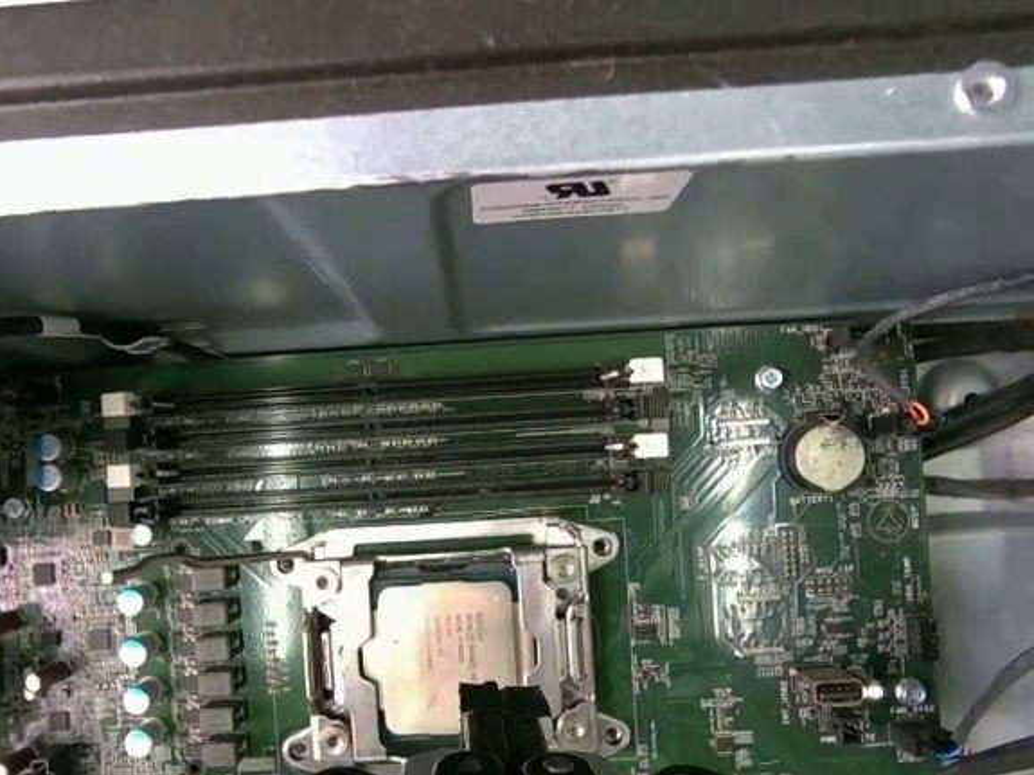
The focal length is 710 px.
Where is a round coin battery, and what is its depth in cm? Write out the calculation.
Position in the image: (826, 455)
Endpoints: (779, 454), (865, 454)
Apparent size = 865 - 779 = 86 px
Physical size ~ 2.3 cm
Distance = focal length * physical size / apparent size = 710 * 2.3 / 86 = 19.0 cm
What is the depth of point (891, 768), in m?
0.208
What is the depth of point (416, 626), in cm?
20.3
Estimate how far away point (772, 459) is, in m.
0.210
